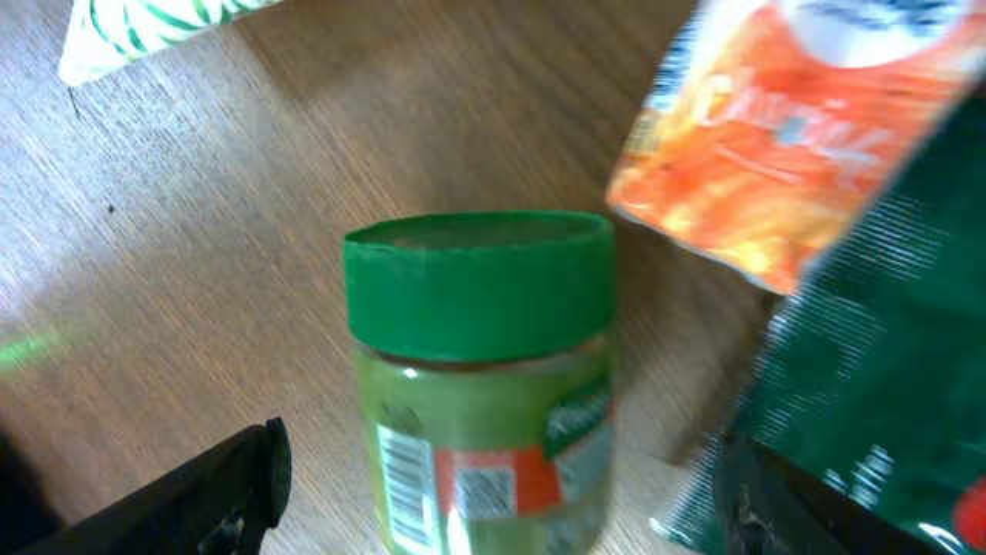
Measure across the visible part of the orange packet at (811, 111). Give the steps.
Actual size ≈ 5.7 cm
Edge pixels: (675, 41), (907, 160)
Apparent size = √((907 - 675)² + (160 - 41)²) = 261 px
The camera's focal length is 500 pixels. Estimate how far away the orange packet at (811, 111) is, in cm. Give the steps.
Distance = focal length · actual size / apparent size = 500 · 5.7 / 261 = 10.9 cm
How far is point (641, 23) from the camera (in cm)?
13.5
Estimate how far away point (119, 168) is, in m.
0.190
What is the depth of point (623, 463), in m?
0.168
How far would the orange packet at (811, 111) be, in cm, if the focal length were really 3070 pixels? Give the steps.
Distance = focal length · actual size / apparent size = 3070 · 5.7 / 261 = 67.0 cm
